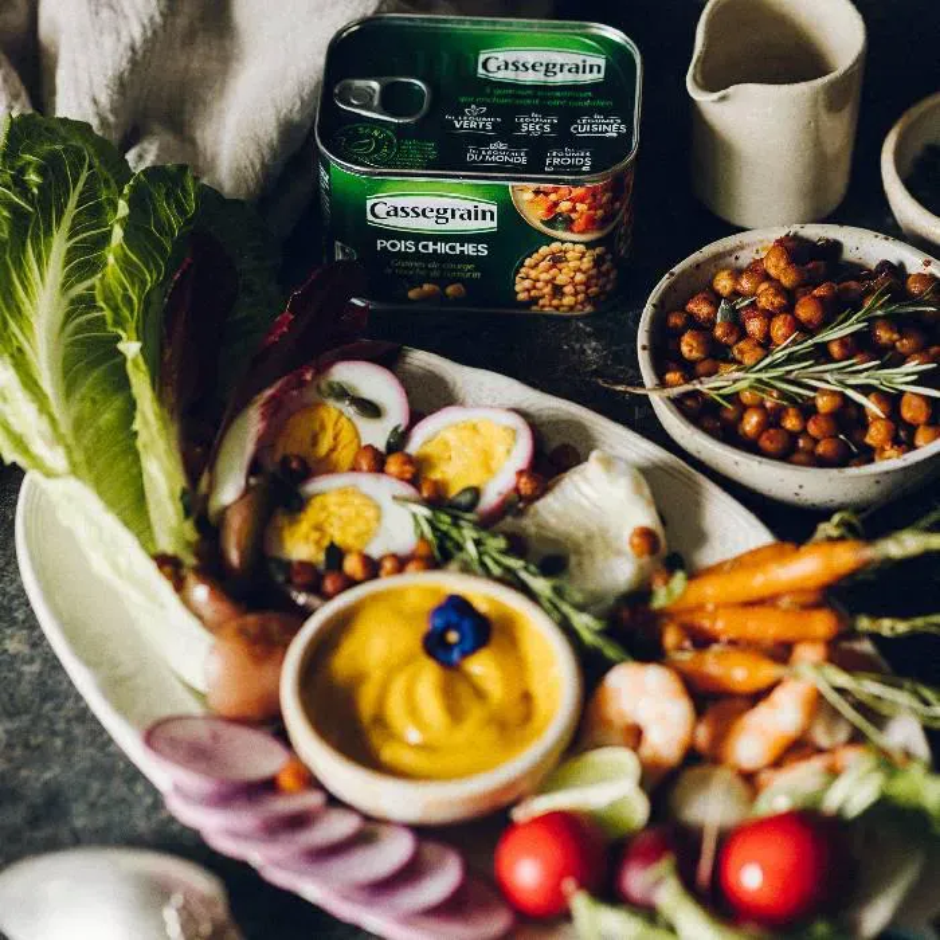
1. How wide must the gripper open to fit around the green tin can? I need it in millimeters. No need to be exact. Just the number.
104
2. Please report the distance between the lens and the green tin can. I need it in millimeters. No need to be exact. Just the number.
670
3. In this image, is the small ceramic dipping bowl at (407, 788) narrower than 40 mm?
no
